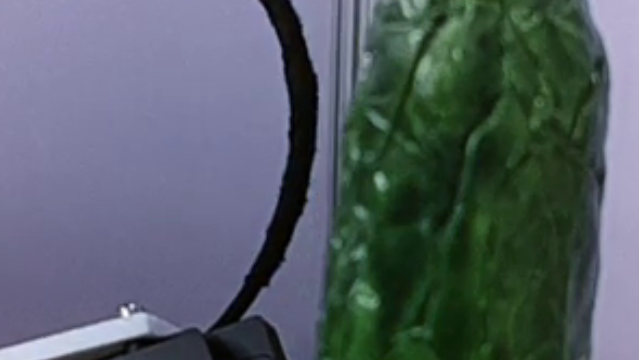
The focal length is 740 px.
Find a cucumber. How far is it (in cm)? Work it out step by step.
Pixel: (453, 352)
Endpoints: (328, 281), (589, 322)
Size in pixels = sqrt((589 - 328)^2 + (322 - 281)^2) = 264 px
Physical size ≈ 2.3 cm
Depth = focal length * physical size / size in pixels = 740 * 2.3 / 264 = 6.4 cm
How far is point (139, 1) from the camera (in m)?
0.673
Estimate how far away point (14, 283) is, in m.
0.705
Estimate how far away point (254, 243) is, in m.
0.857
